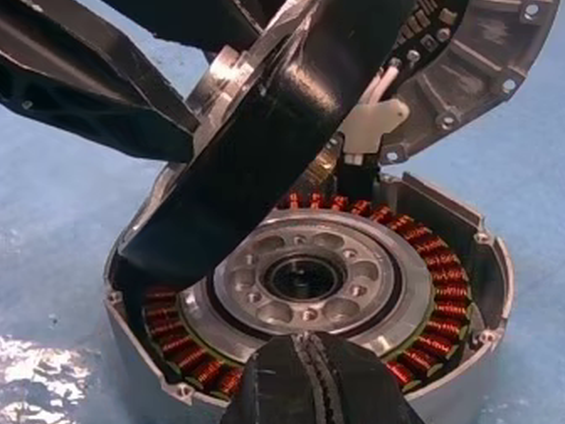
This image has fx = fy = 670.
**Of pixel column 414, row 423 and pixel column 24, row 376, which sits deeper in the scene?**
Checking pixel column 414, row 423 against pixel column 24, row 376, the farther from the camera turns out to be pixel column 24, row 376.

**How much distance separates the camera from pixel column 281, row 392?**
The camera sees pixel column 281, row 392 at a depth of 7.8 cm.

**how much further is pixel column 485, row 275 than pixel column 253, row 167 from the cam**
With pixel column 253, row 167 set to zero depth, pixel column 485, row 275 sits at 5.4 cm.

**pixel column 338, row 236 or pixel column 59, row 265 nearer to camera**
Measured from the camera, the closer of pixel column 338, row 236 and pixel column 59, row 265 is pixel column 338, row 236.

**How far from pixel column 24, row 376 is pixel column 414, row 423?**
From pixel column 414, row 423 to pixel column 24, row 376 it is 14.0 cm.

